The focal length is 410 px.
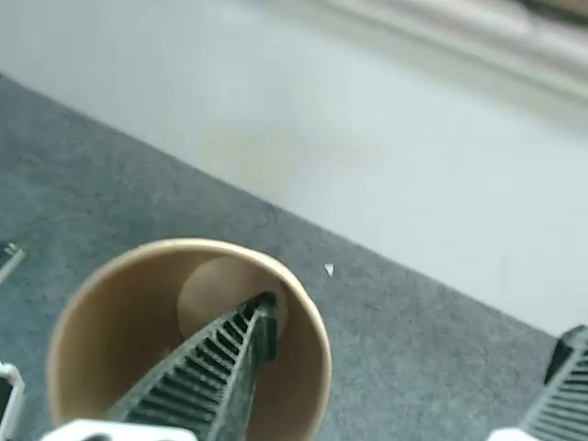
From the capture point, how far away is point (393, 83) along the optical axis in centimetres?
31.8

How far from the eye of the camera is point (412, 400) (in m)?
0.36

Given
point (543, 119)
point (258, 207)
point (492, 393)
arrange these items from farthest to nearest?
point (258, 207) > point (492, 393) > point (543, 119)

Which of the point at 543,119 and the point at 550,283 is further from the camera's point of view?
the point at 550,283

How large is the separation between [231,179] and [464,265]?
270mm

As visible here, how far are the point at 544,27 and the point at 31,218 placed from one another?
0.47 metres

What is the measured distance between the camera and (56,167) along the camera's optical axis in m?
0.47

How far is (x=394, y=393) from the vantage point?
1.172ft

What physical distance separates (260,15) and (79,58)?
0.24m

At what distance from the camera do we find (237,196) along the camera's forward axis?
48.2 centimetres

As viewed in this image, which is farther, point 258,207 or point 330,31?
point 258,207

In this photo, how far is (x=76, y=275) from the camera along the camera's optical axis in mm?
391

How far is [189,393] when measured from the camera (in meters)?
0.09

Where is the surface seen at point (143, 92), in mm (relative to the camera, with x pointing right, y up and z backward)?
(-174, 138, -448)

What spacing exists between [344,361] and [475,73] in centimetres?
25.5

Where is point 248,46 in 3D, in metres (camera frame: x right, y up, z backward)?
(-0.048, 0.148, -0.353)

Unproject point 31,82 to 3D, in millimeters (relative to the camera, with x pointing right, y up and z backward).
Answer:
(-344, 174, -521)

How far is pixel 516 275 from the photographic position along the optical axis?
0.39 metres

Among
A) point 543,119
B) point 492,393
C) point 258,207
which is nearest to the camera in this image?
point 543,119

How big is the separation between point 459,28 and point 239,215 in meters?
0.29

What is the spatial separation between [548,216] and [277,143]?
25.0 cm

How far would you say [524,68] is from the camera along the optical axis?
10.60 inches
